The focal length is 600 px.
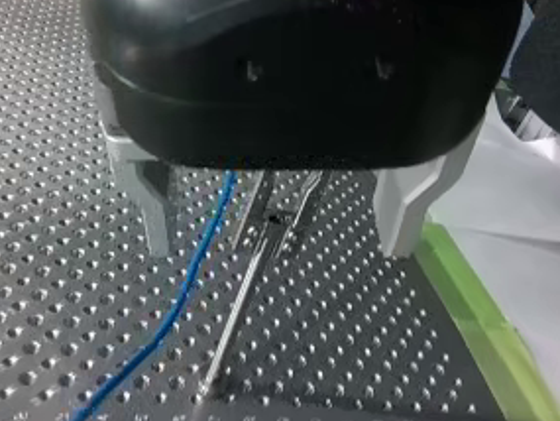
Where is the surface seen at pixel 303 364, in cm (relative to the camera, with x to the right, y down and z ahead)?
(1.5, 9.6, 37.4)

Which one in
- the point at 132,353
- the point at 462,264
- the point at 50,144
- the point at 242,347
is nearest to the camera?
the point at 132,353

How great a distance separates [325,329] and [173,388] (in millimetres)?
117

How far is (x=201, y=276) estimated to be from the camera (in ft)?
1.335

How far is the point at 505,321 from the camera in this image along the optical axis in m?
0.474

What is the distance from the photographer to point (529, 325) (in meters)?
0.482

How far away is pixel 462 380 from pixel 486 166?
0.389 m

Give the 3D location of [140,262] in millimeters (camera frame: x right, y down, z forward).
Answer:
(-95, 36, 402)

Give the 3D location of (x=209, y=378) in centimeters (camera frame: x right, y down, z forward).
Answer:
(-3.9, 9.4, 33.0)

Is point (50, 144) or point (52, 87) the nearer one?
point (50, 144)

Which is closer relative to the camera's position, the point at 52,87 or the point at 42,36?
the point at 52,87

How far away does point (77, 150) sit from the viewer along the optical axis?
47.8cm

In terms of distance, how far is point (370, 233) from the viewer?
20.36 inches

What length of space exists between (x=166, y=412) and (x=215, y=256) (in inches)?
5.35

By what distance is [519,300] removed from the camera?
19.83 inches

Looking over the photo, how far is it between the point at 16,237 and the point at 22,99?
0.602 ft

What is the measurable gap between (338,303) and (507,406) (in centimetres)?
12.5

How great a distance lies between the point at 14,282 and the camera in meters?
0.351

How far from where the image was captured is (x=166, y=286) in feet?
1.274

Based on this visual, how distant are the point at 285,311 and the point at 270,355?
0.144 feet

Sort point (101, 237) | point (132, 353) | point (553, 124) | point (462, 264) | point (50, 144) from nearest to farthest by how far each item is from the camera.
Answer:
point (132, 353), point (101, 237), point (50, 144), point (462, 264), point (553, 124)

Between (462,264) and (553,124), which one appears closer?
(462,264)

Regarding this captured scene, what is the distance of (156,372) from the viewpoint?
1.091ft
